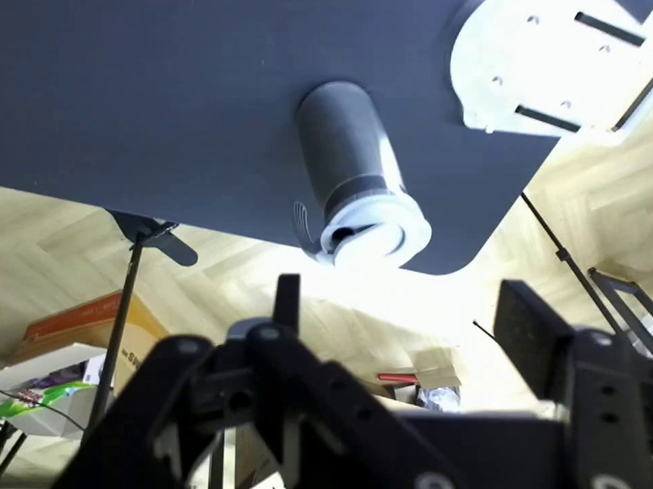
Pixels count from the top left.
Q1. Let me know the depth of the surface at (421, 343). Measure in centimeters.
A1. 211.8 centimeters

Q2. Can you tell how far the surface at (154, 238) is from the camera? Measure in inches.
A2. 58.4 inches

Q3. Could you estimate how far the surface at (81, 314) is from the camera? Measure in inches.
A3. 65.4 inches

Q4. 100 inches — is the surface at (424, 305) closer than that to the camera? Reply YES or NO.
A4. YES

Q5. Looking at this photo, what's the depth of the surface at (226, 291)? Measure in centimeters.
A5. 177.5 centimeters

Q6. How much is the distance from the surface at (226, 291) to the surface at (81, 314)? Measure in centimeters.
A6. 48.8 centimeters

